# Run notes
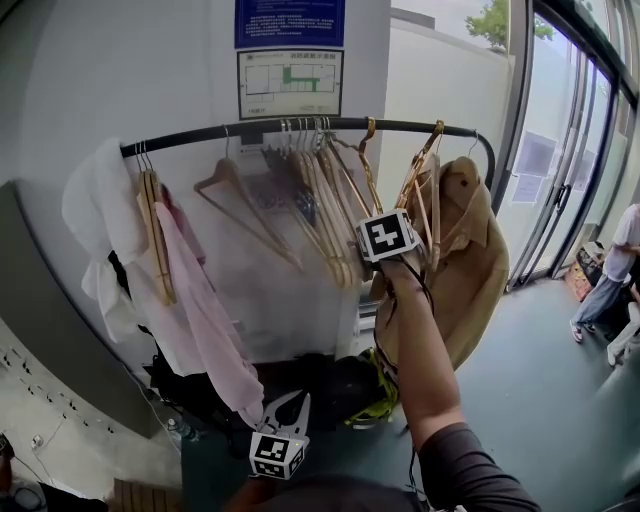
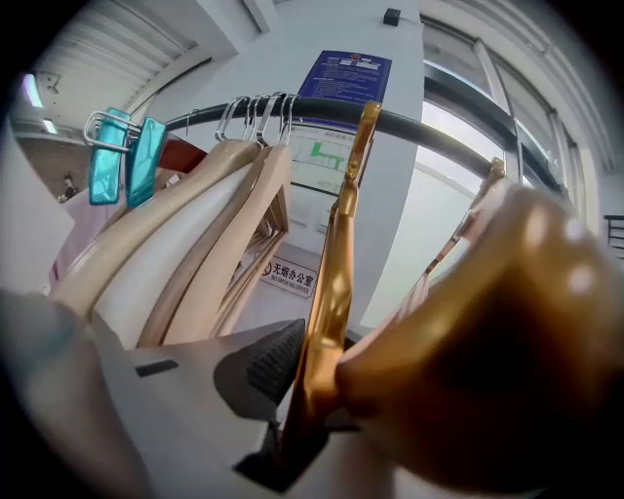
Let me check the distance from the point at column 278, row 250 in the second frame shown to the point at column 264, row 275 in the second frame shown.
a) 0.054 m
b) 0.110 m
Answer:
b
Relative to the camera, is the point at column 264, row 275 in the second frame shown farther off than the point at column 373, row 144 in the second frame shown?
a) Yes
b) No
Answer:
a
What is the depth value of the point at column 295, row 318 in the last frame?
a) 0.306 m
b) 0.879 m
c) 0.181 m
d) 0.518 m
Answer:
d
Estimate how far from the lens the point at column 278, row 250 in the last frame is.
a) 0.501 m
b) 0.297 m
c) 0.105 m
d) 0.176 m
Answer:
a
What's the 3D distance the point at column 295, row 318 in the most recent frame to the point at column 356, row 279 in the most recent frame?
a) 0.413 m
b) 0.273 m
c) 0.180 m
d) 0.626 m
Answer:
b
